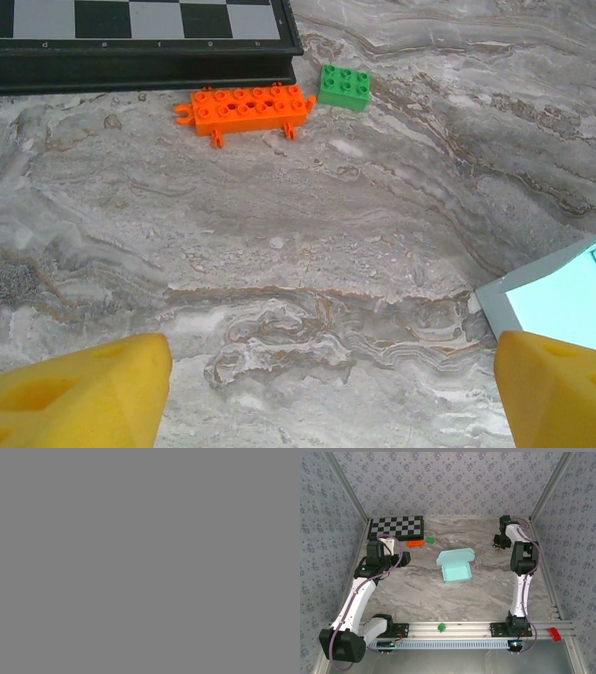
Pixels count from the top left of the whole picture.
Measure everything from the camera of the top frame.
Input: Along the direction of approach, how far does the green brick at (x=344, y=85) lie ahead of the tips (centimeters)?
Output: About 31.7 cm
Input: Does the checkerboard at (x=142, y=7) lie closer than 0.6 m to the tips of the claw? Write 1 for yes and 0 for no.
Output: 1
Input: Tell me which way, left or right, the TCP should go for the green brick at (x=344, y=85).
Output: Right
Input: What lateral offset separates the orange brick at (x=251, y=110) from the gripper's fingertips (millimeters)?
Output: 68 mm to the left
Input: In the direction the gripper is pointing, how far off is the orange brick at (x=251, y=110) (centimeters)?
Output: About 27.2 cm
